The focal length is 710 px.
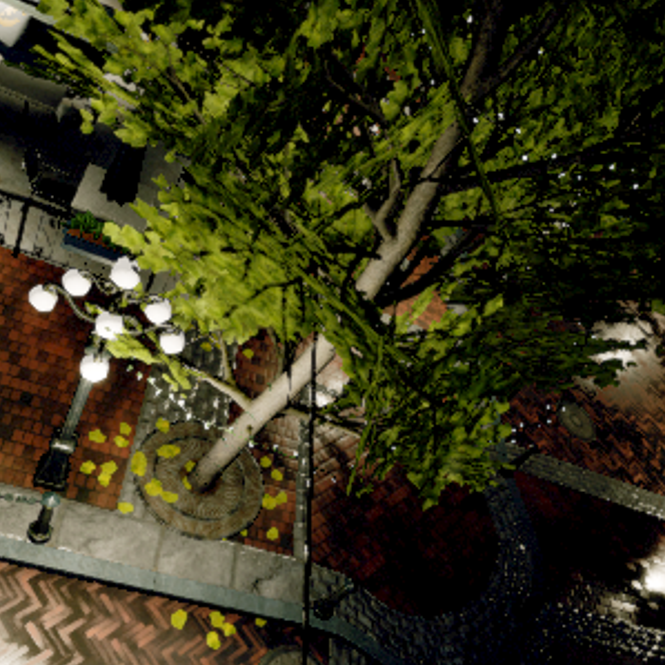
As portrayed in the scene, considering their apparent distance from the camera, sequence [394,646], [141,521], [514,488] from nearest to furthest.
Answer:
[141,521] < [394,646] < [514,488]

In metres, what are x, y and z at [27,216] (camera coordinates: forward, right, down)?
(11.37, -4.87, -1.81)

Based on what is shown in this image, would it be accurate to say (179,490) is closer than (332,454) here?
Yes

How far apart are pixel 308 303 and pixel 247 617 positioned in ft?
19.6

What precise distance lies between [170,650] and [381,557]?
3.44m

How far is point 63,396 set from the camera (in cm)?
950

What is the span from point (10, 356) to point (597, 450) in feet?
37.2

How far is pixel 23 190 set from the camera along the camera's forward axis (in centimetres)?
1172

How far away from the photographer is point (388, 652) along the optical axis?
30.4 feet

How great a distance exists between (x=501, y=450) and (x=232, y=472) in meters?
5.49

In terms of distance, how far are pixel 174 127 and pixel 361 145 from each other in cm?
120

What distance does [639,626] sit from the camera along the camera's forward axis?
470 inches

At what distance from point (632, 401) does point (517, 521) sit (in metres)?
6.17

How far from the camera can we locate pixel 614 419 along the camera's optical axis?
1584 cm

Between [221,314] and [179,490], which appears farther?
[179,490]

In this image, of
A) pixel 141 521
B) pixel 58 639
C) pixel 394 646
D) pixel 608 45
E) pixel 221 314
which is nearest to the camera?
pixel 221 314

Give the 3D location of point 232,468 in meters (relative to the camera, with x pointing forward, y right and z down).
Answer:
(9.98, -1.43, 1.96)

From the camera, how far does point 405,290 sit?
635 centimetres

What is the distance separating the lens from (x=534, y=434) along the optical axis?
46.2 feet

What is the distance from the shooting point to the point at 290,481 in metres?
10.3

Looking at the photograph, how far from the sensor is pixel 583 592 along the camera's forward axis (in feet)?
38.8

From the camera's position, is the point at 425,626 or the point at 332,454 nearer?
the point at 425,626

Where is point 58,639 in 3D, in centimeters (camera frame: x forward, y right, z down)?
(758, -302, 341)
